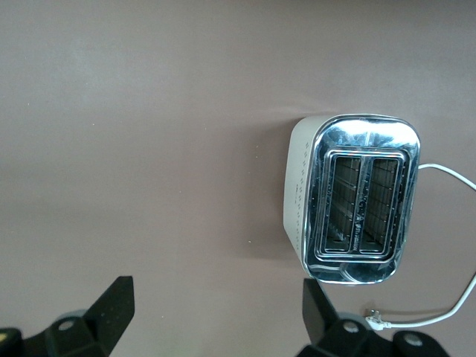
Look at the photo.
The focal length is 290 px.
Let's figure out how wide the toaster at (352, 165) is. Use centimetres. 20.9
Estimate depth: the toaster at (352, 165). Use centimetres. 40.9
